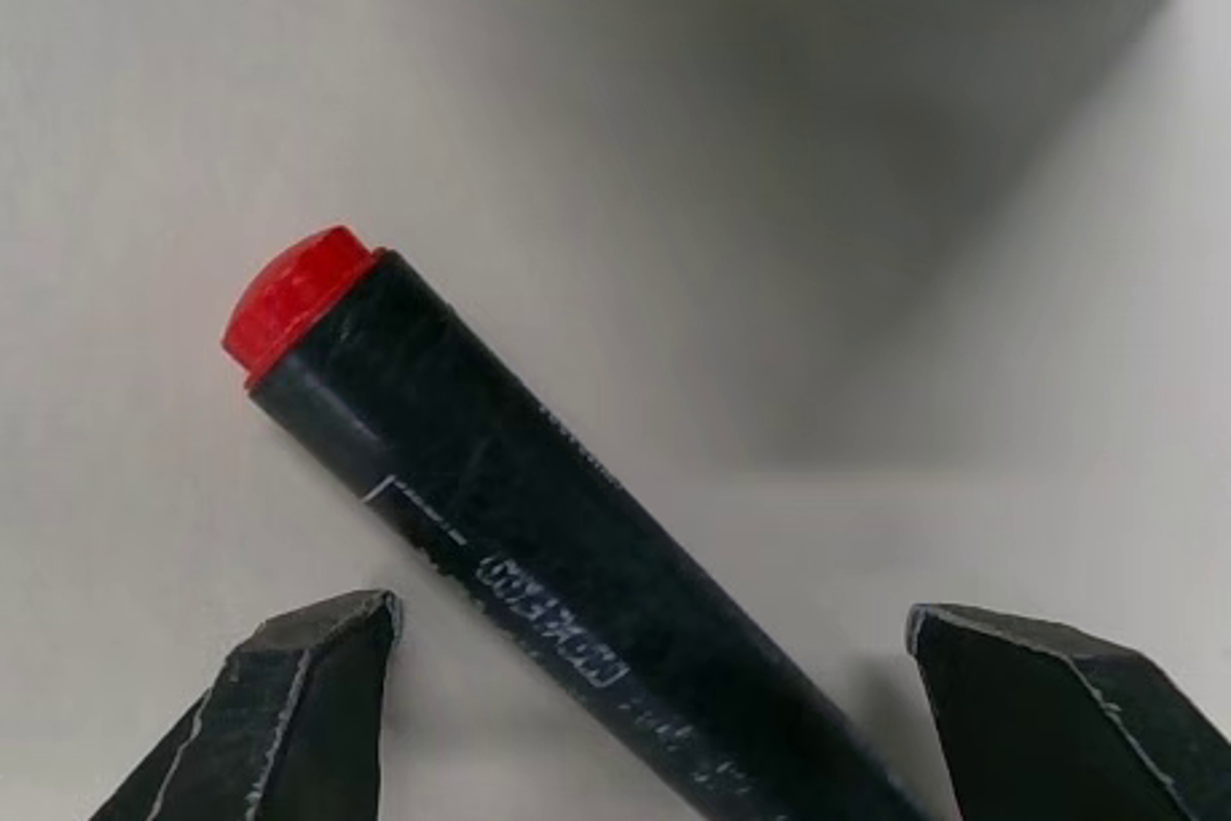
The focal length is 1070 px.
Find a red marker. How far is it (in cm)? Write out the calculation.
Location: (615, 626)
Edge pixels: (615, 734), (736, 604)
Span in pixels = sqrt((736 - 615)^2 + (734 - 604)^2) = 178 px
Real span ≈ 1.7 cm
Distance from the camera = focal length * real span / span in pixels = 1070 * 1.7 / 178 = 10.2 cm
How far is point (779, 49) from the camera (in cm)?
11.7
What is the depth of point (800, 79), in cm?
11.7
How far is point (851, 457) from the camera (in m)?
0.118
